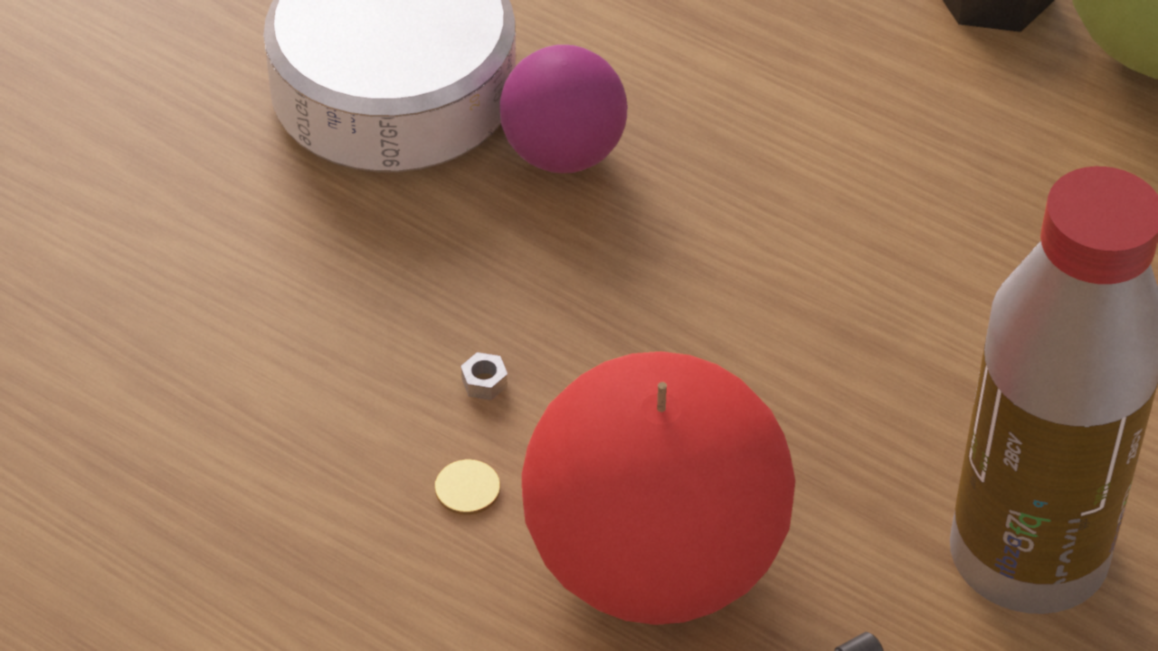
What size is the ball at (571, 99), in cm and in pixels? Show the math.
Real span ≈ 4.2 cm
Endpoints: (518, 153), (608, 63)
Span in pixels = √((608 - 518)² + (153 - 63)²) = 127 px
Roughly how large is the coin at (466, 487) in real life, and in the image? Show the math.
Real span ≈ 2.0 cm
Endpoints: (435, 487), (499, 487)
Span in pixels = 499 - 435 = 64 px
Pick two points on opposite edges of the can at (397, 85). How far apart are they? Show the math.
Real span ≈ 7.8 cm
Endpoints: (270, 85), (503, 85)
Span in pixels = 503 - 270 = 233 px
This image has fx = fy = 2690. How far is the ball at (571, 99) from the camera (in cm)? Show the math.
Distance from the camera = focal length · real span / span in pixels = 2690 · 4.2 / 127 = 89.0 cm
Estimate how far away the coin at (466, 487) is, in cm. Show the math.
Distance from the camera = focal length · real span / span in pixels = 2690 · 2.0 / 64 = 84.1 cm
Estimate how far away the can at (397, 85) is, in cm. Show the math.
Distance from the camera = focal length · real span / span in pixels = 2690 · 7.8 / 233 = 90.1 cm
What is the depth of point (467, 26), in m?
0.905
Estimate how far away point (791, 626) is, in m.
0.789
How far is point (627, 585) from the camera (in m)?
0.748
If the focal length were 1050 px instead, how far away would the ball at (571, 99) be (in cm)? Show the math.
Distance from the camera = focal length · real span / span in pixels = 1050 · 4.2 / 127 = 34.7 cm
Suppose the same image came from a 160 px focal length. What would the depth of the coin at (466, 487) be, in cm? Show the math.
Distance from the camera = focal length · real span / span in pixels = 160 · 2.0 / 64 = 5.0 cm
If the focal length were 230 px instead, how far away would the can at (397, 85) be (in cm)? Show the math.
Distance from the camera = focal length · real span / span in pixels = 230 · 7.8 / 233 = 7.7 cm
